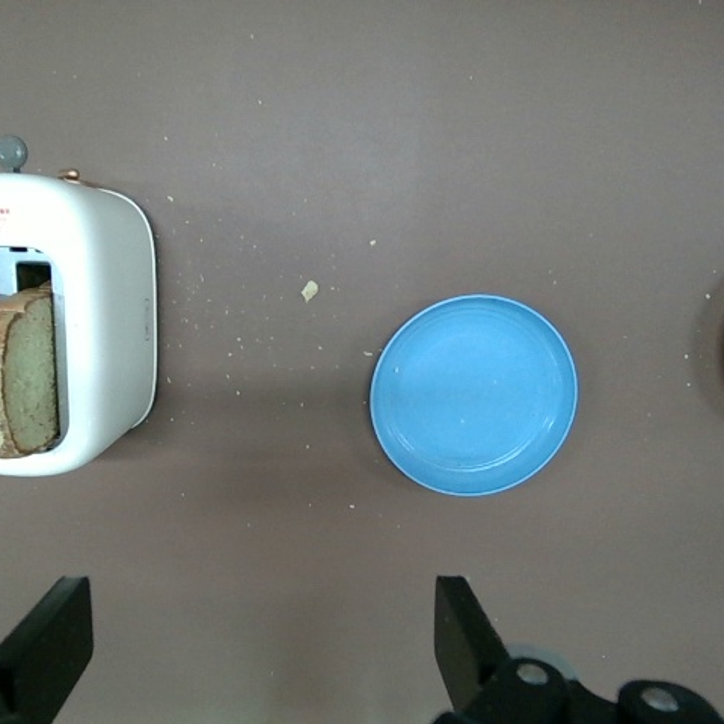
> Which way and how far, on each of its three axes, should the hand travel to reach the blue plate seen at x=472, y=385? Round it.
18 cm right, 1 cm up and 41 cm forward to reach the blue plate seen at x=472, y=385.
